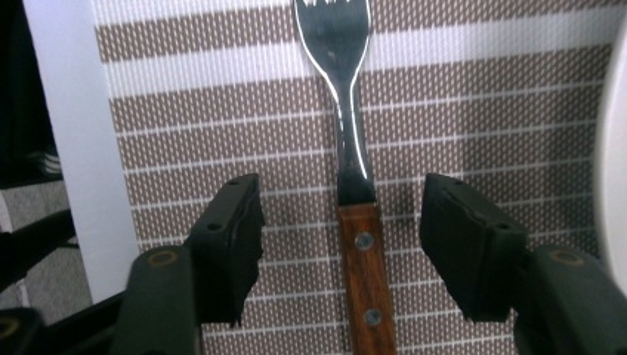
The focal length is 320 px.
**Question:** Checking: how far is point [197, 82] from point [206, 148] (inches)?
**Answer:** around 0.9 inches

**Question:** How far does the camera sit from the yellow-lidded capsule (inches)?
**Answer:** This photo doesn't show any yellow-lidded capsule.

**Question:** Point [271, 21] is how far from the camera (inches)?
**Answer:** around 4.0 inches

